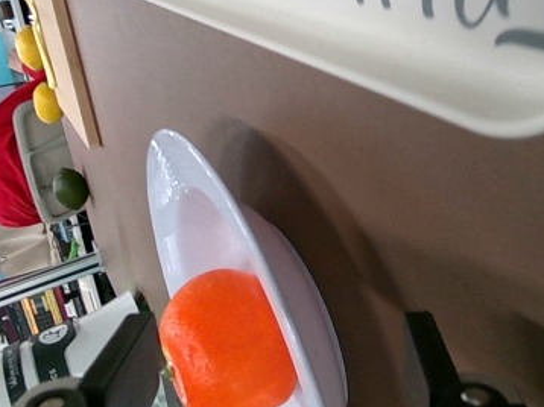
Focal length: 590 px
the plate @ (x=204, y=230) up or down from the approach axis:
down
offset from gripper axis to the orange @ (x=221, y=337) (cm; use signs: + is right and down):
[-3.0, 4.3]
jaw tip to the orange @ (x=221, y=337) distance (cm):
9.7
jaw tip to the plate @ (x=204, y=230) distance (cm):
17.0
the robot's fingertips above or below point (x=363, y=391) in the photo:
above
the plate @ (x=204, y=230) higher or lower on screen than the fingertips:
higher
